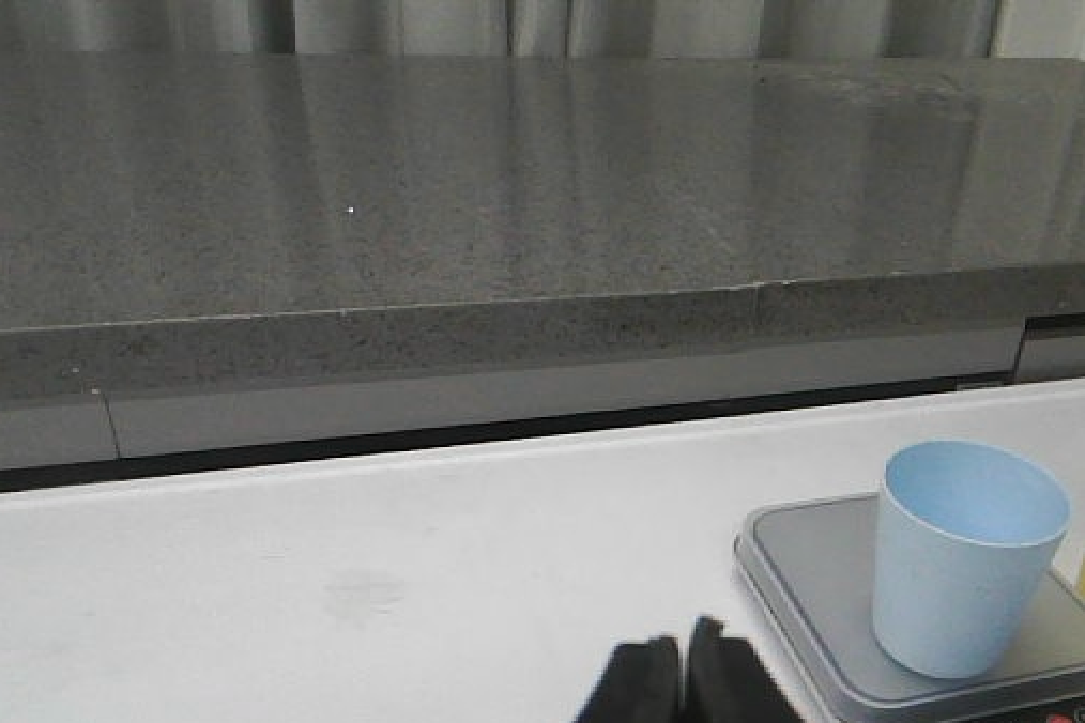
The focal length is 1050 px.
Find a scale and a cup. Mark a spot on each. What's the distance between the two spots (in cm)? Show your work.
Scale: at (805, 578), depth ≈ 50.6 cm
Cup: at (964, 552), depth ≈ 40.0 cm
Difference across the image ≈ 5.2 cm
Depth difference = 50.6 - 40.0 = 10.6 cm
Total distance = sqrt(difference across the image^2 + depth difference^2) = sqrt(5.2^2 + 10.6^2) = 11.8 cm
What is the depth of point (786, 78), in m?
1.152
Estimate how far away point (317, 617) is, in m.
0.514
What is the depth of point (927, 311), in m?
0.704
